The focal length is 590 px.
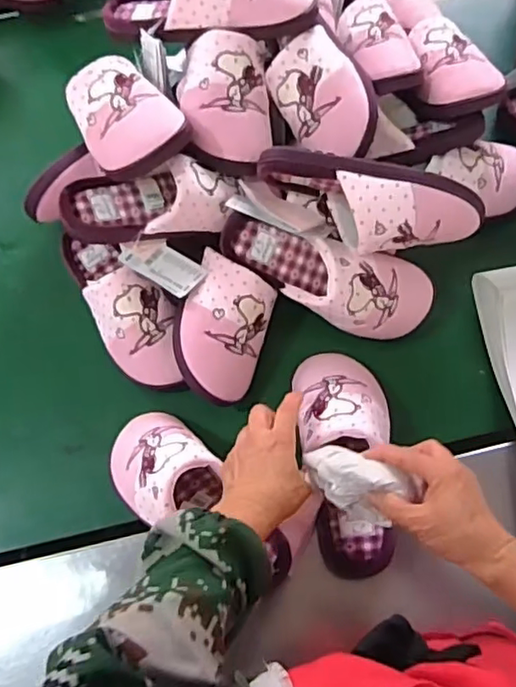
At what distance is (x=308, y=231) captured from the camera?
625 millimetres

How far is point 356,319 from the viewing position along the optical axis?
641mm

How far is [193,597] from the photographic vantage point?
1.352 feet

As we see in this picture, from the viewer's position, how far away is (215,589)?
42.4 cm

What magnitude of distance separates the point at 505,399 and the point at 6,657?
0.59m

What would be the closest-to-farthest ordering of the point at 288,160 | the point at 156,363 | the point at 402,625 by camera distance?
1. the point at 402,625
2. the point at 288,160
3. the point at 156,363

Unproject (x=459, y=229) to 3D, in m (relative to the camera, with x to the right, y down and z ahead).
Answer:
(0.215, -0.121, 0.620)

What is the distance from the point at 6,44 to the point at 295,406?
0.77 meters

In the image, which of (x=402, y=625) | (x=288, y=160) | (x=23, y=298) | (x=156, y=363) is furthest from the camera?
(x=23, y=298)

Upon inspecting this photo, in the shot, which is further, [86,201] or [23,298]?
[23,298]

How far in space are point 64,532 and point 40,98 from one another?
25.24 inches

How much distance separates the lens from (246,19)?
0.66 metres

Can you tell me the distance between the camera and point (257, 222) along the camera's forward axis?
0.65 meters

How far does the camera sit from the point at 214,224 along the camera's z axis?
0.66 metres

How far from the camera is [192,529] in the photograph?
44.3cm

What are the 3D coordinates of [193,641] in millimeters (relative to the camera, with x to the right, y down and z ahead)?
(-43, 203, 397)

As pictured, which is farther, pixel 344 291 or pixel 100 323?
pixel 100 323

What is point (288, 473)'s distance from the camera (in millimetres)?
513

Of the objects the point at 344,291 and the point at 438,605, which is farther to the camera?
the point at 438,605

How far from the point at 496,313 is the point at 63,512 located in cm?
55.2

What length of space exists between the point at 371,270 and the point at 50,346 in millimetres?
402

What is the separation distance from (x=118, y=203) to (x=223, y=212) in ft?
0.39

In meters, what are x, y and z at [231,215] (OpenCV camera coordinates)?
(-0.028, -0.139, 0.655)
